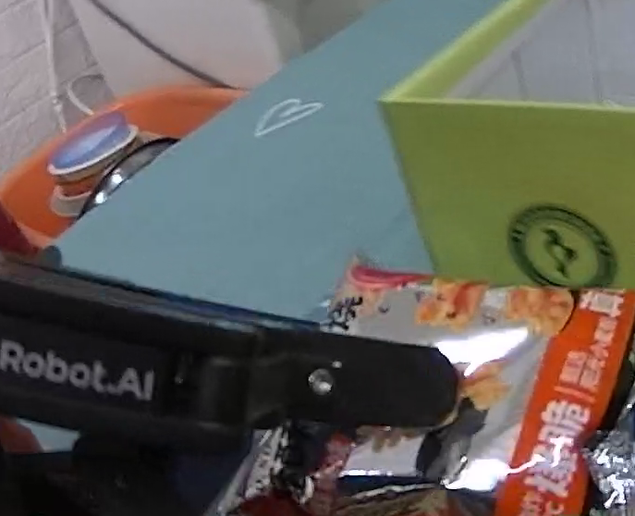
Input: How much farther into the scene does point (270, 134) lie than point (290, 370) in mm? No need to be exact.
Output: 327 mm
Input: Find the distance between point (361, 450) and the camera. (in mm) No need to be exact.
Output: 147 mm
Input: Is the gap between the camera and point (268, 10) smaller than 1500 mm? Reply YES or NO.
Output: YES
